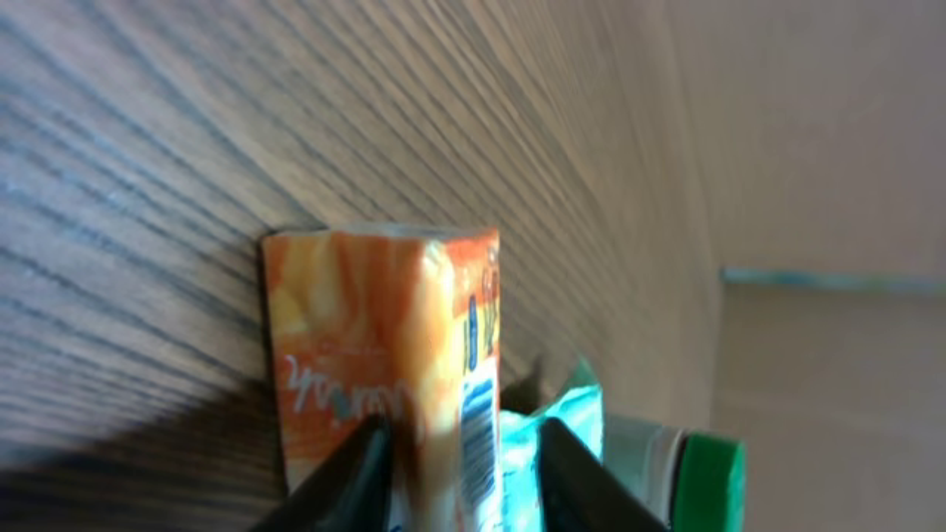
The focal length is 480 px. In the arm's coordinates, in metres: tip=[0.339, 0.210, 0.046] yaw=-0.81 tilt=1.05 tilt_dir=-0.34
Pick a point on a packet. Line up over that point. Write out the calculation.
Packet: pixel (382, 290)
Where the gripper would land: (467, 440)
Gap right in the picture ≈ -0.014 m
Gap up in the picture ≈ 0.030 m
Picture right, in the arm's axes = (cos(yaw), sin(yaw)) = (cos(-0.81), sin(-0.81)) = (0.689, -0.724)
Picture up, in the arm's axes = (-sin(yaw), cos(yaw)) = (0.724, 0.689)
Move = gap right * picture right + gap up * picture up = -0.014 * (0.689, -0.724) + 0.030 * (0.724, 0.689) = (0.012, 0.031) m
New position = tip + move = (0.339, 0.210) + (0.012, 0.031) = (0.351, 0.241) m
Distance to move = sqrt(0.012^2 + 0.031^2) = 0.033 m
Lined up to begin with (within 0.02 m)? 0.033 >= 0.02, so no
